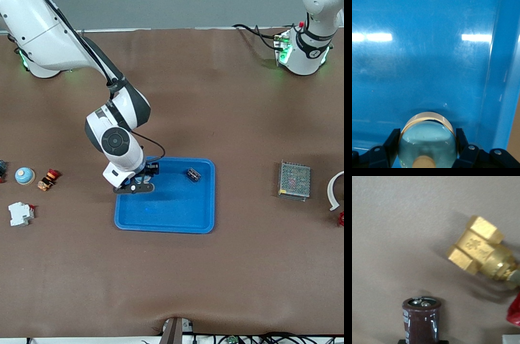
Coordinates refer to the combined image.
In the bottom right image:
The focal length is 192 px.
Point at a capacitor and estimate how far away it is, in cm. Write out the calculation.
Position in the image: (422, 338)
Endpoints: (405, 339), (439, 339)
Size in the image = 439 - 405 = 34 px
Real size ~ 2.6 cm
Distance = focal length * real size / size in the image = 192 * 2.6 / 34 = 14.7 cm
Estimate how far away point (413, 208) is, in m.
0.145
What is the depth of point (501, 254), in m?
0.125
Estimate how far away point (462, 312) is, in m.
0.161
